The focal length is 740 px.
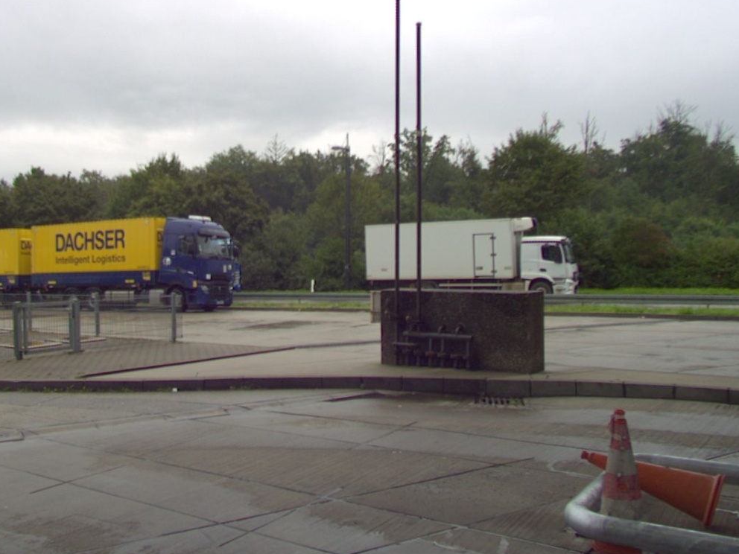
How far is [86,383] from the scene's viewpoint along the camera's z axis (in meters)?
9.11

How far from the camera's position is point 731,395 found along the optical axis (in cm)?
897

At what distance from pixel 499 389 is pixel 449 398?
0.60 metres

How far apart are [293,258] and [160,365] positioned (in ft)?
141

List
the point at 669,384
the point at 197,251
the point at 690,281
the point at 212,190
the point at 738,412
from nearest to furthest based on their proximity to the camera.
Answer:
the point at 738,412 → the point at 669,384 → the point at 197,251 → the point at 690,281 → the point at 212,190

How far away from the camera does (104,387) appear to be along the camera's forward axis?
360 inches

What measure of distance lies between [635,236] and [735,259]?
4.76 m

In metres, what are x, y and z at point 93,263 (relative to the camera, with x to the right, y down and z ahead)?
(-12.32, -0.59, 31.85)

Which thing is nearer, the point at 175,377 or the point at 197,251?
the point at 175,377

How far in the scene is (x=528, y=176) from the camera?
44963 millimetres

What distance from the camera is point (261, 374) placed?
988 cm

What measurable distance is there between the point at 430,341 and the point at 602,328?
12.0 m

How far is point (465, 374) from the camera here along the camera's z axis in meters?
10.0

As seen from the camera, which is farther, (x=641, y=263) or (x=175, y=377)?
(x=641, y=263)

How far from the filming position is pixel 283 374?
983cm

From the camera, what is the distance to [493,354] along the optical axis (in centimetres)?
1027

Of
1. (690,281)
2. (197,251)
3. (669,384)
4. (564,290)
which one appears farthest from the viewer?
(690,281)

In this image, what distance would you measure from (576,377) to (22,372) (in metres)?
7.43

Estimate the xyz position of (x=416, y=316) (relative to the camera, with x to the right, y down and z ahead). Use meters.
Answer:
(0.62, 0.55, 10.76)

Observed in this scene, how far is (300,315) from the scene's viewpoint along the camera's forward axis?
29612mm

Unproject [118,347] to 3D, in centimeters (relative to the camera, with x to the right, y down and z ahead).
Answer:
(-453, 125, 1295)

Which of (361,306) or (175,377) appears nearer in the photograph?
(175,377)

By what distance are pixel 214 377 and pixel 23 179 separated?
59.0 meters
